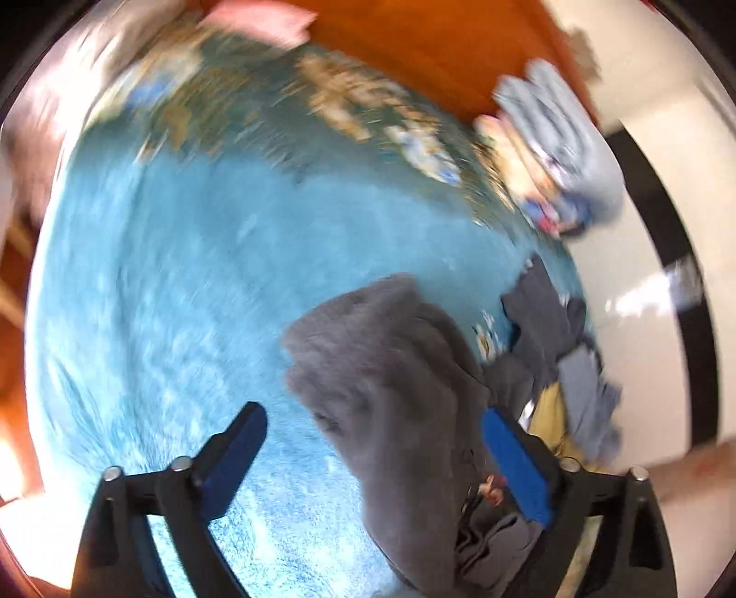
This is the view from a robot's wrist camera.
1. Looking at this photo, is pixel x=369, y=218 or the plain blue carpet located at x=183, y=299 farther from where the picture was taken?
Pixel x=369, y=218
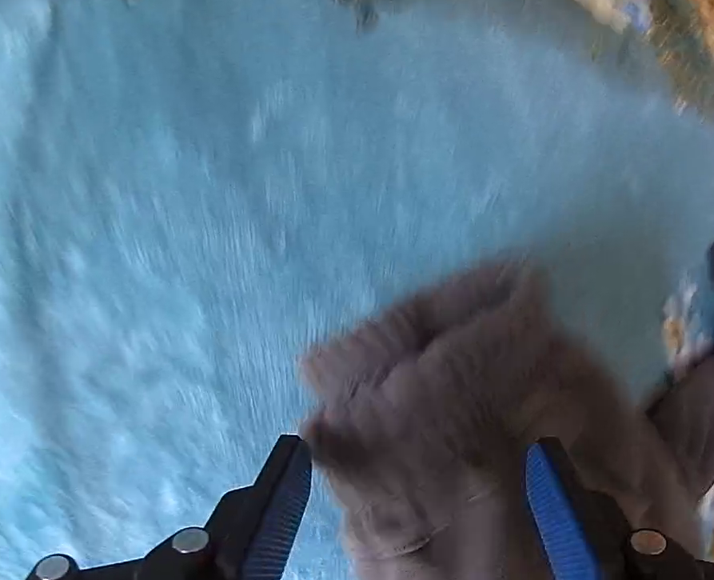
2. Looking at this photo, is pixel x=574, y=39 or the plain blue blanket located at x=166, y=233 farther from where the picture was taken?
Pixel x=574, y=39
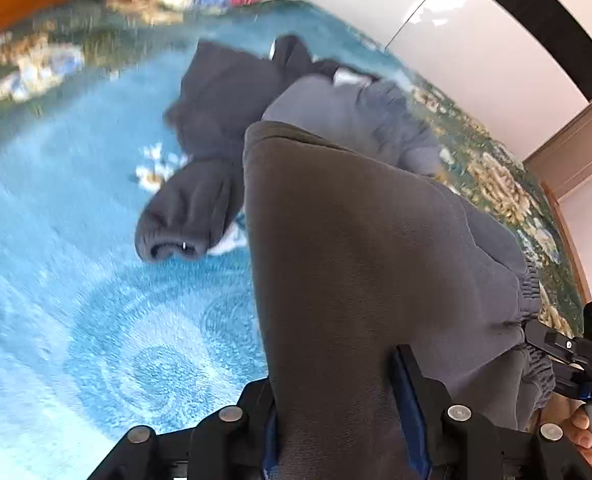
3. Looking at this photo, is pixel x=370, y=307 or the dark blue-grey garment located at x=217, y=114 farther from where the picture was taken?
The dark blue-grey garment located at x=217, y=114
